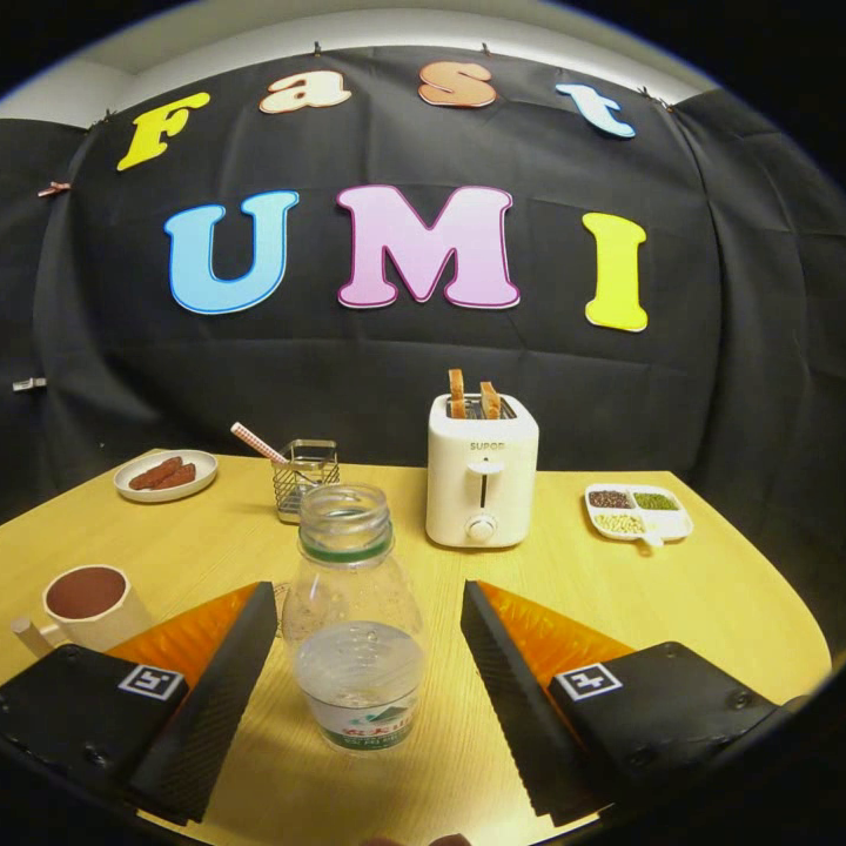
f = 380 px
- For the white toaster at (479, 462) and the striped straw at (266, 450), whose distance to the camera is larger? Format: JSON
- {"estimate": "striped straw"}
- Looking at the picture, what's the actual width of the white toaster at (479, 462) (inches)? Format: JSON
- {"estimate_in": 4.6}
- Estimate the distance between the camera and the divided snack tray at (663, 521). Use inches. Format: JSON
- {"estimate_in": 15.6}
